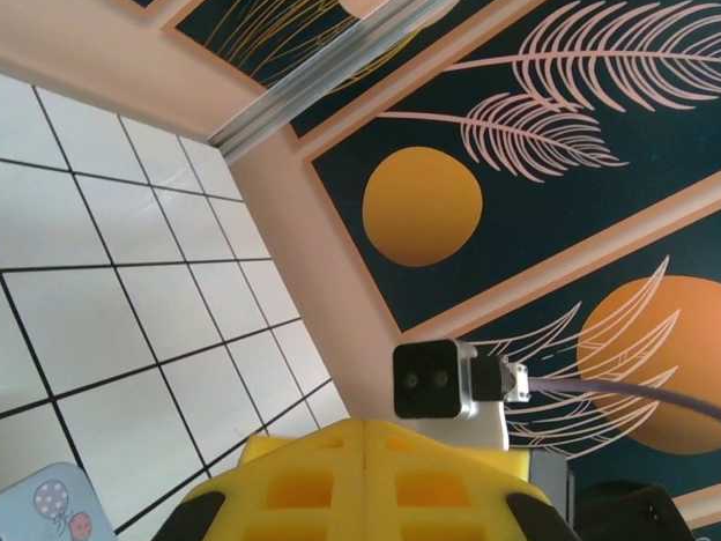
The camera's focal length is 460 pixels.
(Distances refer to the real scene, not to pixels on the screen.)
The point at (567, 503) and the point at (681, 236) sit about 54.6 cm from each other.
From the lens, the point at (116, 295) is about 40.2 cm away.
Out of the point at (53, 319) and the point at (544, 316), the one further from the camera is the point at (544, 316).
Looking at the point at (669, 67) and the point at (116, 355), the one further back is the point at (669, 67).
